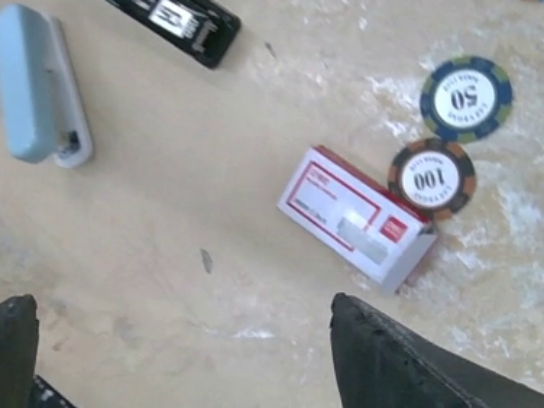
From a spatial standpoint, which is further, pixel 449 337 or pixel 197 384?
pixel 197 384

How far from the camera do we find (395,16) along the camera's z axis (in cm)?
32.4

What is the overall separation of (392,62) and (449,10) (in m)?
0.034

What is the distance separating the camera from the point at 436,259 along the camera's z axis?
0.317 m

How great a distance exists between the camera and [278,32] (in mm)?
349

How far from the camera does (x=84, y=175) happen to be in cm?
40.5

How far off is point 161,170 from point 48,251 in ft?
0.359

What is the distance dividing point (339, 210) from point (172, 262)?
115mm

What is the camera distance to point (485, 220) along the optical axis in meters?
0.308

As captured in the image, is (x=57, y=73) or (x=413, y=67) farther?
(x=57, y=73)

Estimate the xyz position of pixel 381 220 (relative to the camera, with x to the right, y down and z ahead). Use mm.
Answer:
(51, 8, 310)

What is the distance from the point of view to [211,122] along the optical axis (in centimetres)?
36.6

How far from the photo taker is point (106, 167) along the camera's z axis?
398 mm

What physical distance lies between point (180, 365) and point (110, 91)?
17.8cm

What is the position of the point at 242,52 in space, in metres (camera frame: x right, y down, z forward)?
(-0.018, -0.084, 0.357)

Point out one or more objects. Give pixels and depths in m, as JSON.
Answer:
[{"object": "desk", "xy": [224, 181], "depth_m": 0.363}, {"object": "blue block", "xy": [38, 84], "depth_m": 0.369}]

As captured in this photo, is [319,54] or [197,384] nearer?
[319,54]

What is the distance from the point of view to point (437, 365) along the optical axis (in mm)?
103
